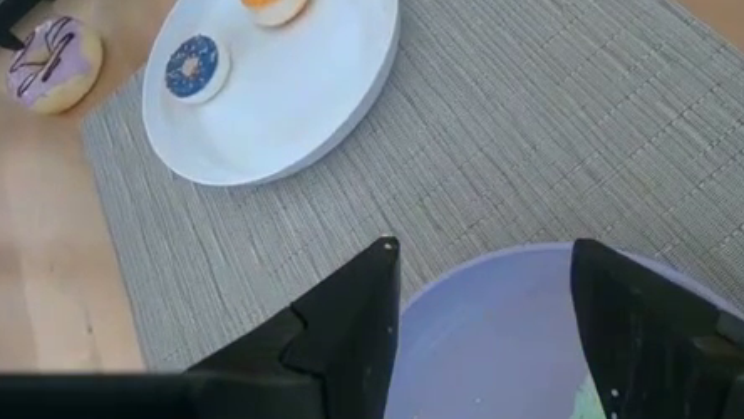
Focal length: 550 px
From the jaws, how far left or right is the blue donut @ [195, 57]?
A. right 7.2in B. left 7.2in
B
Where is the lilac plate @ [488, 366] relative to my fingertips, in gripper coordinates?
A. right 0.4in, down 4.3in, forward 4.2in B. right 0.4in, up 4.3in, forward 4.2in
A
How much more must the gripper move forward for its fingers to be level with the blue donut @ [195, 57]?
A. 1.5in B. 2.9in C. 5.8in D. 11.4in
D
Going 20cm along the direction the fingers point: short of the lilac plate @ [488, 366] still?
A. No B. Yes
A
